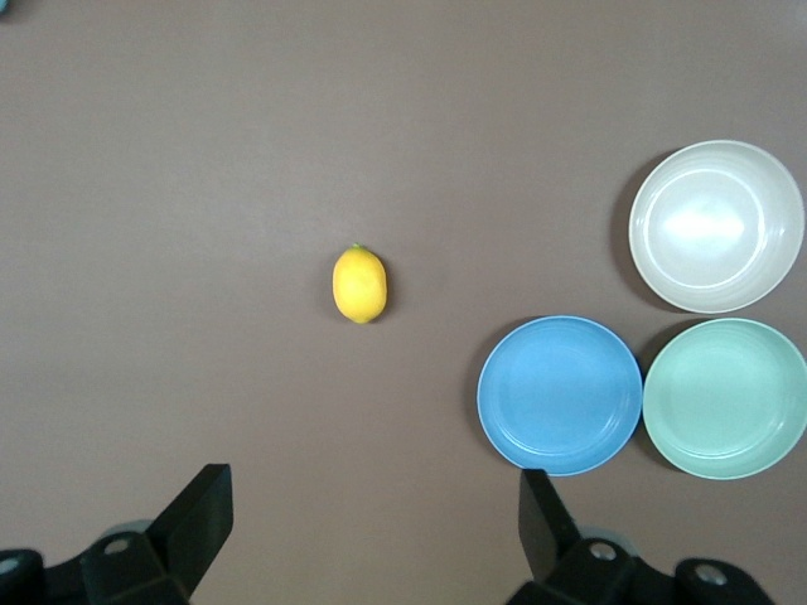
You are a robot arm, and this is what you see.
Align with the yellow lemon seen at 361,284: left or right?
I'd say left.
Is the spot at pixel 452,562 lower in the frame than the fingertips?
Yes.
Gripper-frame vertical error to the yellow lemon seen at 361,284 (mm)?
Move the gripper 55 millimeters up.
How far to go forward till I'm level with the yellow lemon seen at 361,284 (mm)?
That'd be 388 millimeters.
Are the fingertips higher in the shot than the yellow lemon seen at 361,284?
No.
